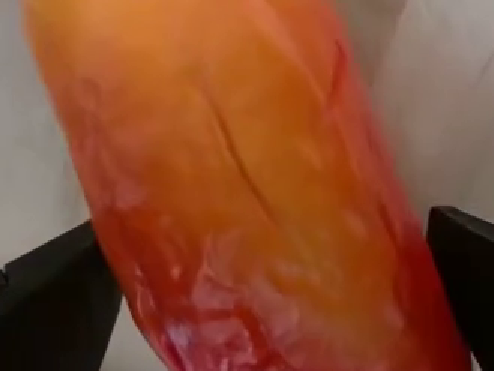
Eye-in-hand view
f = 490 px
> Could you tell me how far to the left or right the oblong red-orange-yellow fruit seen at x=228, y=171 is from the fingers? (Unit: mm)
left 11
